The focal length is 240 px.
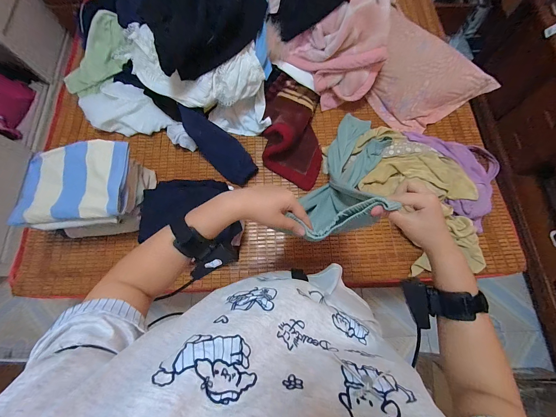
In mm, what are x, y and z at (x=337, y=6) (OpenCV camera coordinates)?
(210, -714, 860)

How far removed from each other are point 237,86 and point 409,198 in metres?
0.750

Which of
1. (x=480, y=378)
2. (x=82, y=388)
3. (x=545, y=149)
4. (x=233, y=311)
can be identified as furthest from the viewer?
(x=545, y=149)

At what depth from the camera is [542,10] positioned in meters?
1.157

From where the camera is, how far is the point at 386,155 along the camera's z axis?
920 millimetres

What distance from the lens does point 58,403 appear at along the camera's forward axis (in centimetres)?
15.7

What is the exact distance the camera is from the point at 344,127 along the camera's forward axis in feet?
3.267

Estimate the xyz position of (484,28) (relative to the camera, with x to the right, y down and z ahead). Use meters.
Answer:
(1.506, -1.315, 1.776)

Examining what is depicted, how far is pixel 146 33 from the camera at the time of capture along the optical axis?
86.0 cm

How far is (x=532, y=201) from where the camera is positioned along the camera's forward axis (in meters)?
1.374

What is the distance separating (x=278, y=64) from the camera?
37.42 inches

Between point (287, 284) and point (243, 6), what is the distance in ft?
2.942

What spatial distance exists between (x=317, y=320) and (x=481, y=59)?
1.965m

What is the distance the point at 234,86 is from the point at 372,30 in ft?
1.755

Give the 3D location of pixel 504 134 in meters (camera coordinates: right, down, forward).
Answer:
(1.334, -0.435, 1.436)

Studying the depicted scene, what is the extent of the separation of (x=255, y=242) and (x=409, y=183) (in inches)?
24.24

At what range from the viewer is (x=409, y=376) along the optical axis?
24.8cm

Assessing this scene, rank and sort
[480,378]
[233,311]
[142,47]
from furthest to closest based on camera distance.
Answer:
[142,47]
[480,378]
[233,311]

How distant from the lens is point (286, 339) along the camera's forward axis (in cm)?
26.0

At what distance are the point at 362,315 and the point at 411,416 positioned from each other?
0.271m

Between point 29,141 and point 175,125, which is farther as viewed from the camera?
point 29,141

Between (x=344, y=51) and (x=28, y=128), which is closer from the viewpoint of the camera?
(x=344, y=51)

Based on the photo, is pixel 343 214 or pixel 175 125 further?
pixel 175 125
